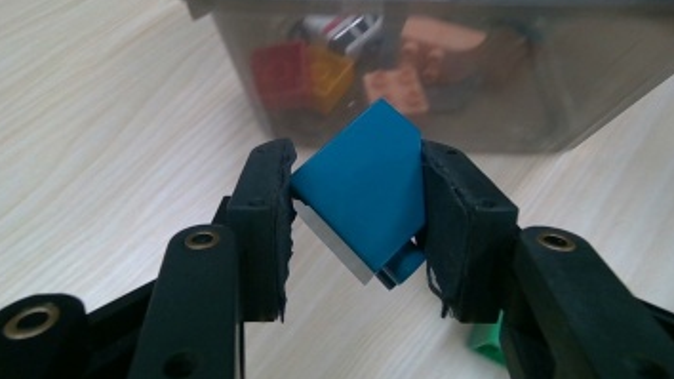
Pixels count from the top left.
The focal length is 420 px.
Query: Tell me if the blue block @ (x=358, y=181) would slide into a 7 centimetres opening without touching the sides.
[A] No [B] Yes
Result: B
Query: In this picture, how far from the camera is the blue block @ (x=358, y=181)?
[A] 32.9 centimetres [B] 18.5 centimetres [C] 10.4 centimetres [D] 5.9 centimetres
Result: C
